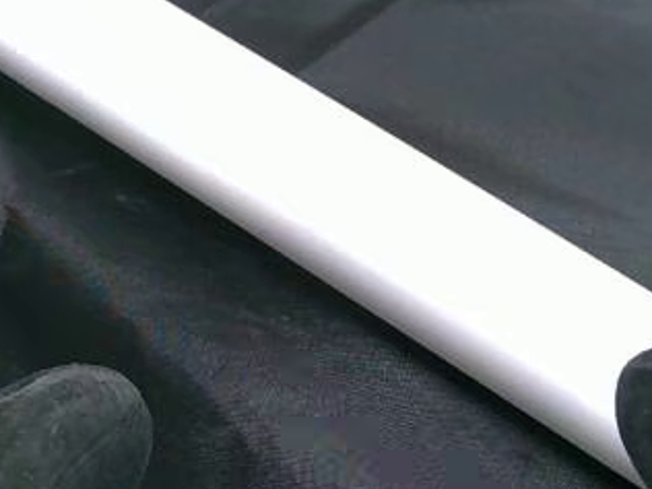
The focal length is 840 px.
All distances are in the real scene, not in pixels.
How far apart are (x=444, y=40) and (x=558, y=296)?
12.9 centimetres

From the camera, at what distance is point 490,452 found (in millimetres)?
145

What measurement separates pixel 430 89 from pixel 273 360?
0.102m

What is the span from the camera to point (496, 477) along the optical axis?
0.141 m

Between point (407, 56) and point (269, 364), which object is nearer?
point (269, 364)

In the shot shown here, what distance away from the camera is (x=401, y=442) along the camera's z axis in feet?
0.471

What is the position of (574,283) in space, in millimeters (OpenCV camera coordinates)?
(41, 7, 136)

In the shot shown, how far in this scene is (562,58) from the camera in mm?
248

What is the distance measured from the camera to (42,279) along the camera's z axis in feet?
0.565

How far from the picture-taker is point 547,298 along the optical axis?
135mm

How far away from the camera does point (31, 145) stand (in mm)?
194

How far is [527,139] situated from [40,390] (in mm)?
160

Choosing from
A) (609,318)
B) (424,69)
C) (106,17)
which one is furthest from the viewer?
(424,69)

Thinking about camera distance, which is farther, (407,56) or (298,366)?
(407,56)

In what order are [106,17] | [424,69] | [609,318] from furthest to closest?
[424,69] → [106,17] → [609,318]

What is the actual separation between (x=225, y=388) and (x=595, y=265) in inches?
2.71

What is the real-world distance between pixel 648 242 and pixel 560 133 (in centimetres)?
4.3

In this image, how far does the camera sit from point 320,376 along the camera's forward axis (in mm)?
155

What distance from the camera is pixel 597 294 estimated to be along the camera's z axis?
13.5 cm

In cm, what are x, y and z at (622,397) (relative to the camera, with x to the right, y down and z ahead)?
(3.7, 1.9, 10.2)

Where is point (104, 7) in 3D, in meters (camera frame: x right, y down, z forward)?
(-0.047, -0.050, 0.177)

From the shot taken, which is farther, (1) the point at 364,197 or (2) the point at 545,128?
(2) the point at 545,128
